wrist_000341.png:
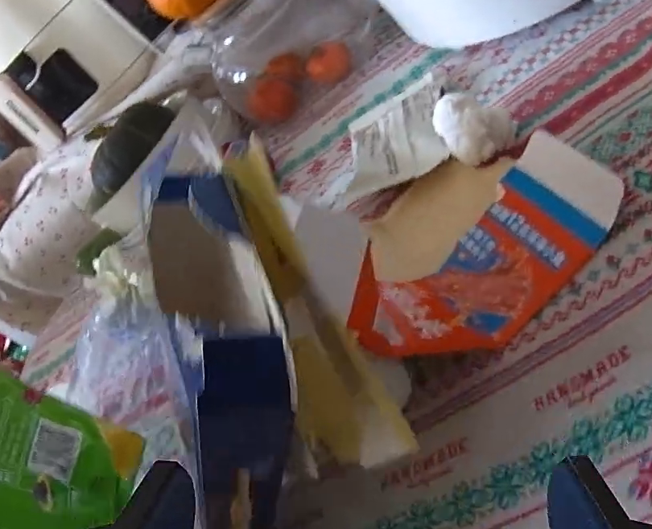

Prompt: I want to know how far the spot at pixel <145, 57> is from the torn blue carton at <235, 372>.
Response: A string stretched from the spot at pixel <145, 57> to the torn blue carton at <235, 372> would measure 668 mm.

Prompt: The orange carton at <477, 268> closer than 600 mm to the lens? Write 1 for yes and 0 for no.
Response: 1

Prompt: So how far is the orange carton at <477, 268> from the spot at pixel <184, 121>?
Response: Straight-line distance, the orange carton at <477, 268> to the spot at pixel <184, 121>: 334 mm.

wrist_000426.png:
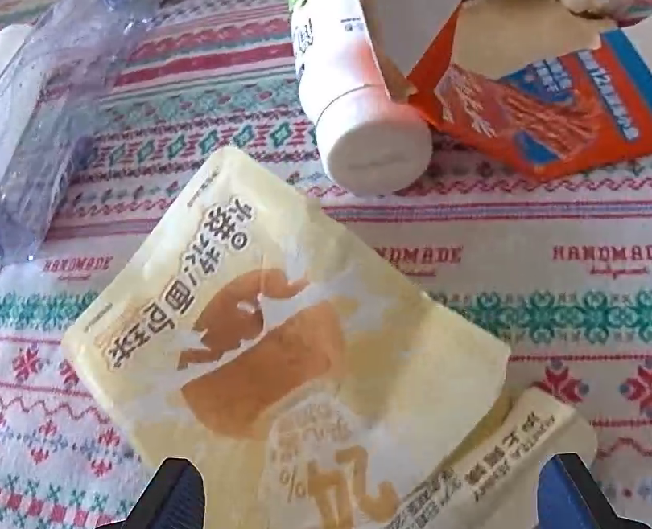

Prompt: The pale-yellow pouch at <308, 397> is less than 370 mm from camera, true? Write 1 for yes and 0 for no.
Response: 1

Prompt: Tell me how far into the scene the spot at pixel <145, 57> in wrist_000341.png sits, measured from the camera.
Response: The camera is separated from the spot at pixel <145, 57> in wrist_000341.png by 698 mm.

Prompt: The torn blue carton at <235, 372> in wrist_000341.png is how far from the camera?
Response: The scene depth at the torn blue carton at <235, 372> in wrist_000341.png is 129 mm.

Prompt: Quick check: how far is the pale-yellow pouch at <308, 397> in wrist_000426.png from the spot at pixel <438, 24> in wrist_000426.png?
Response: From the pale-yellow pouch at <308, 397> in wrist_000426.png to the spot at pixel <438, 24> in wrist_000426.png it is 124 mm.

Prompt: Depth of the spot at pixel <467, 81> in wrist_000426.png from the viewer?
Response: The estimated depth of the spot at pixel <467, 81> in wrist_000426.png from the camera is 223 mm.

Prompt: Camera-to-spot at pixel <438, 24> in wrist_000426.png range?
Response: The distance between the lens and the spot at pixel <438, 24> in wrist_000426.png is 184 mm.

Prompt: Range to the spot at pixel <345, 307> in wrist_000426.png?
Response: Measured from the camera, the spot at pixel <345, 307> in wrist_000426.png is 169 mm away.

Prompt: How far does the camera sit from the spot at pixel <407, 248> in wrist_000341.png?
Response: The scene depth at the spot at pixel <407, 248> in wrist_000341.png is 311 mm.

